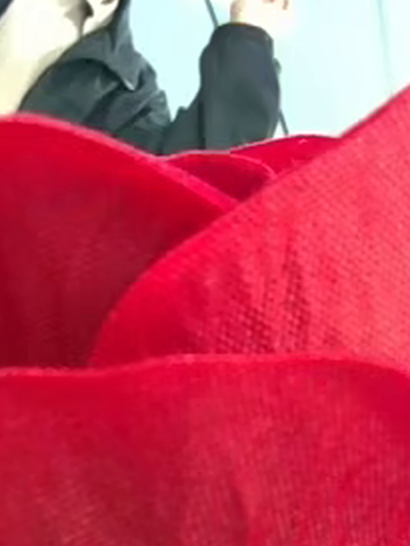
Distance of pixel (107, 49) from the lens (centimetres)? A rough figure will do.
96 cm
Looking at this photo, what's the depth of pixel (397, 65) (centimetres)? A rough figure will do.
273 cm
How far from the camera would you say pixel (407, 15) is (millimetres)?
2509 mm
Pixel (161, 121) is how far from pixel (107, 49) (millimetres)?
103 mm
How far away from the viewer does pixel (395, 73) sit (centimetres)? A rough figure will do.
278 cm
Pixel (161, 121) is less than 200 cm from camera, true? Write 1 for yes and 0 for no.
1
